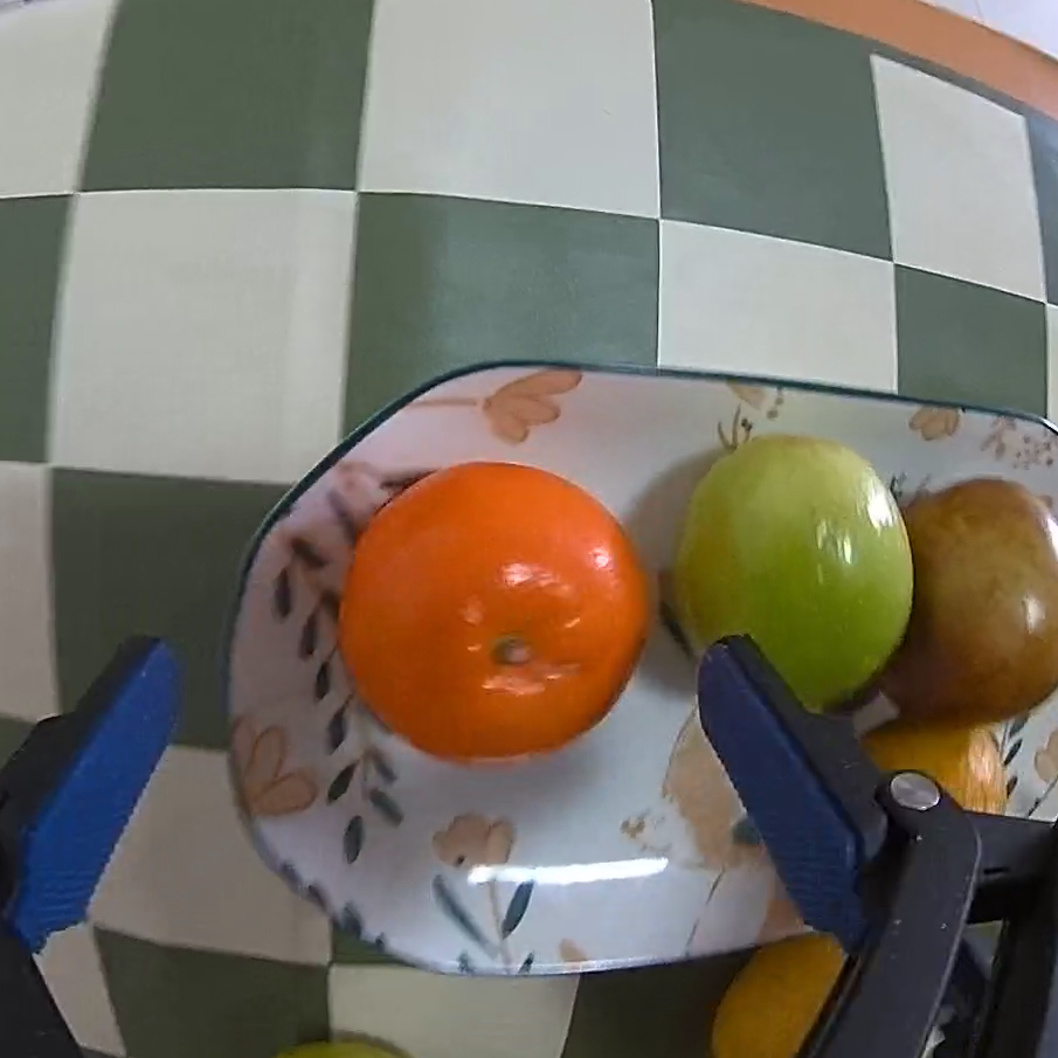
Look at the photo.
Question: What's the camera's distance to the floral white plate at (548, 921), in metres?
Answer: 0.160 metres

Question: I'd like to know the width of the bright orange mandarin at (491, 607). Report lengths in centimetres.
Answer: 6.0 centimetres

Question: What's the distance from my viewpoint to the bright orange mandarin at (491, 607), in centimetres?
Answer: 12.1 centimetres

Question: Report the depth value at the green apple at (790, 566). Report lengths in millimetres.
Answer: 125 millimetres

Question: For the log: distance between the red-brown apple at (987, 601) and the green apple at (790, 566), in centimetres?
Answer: 5.7 centimetres

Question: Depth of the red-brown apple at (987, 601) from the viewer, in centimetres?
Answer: 12.3 centimetres

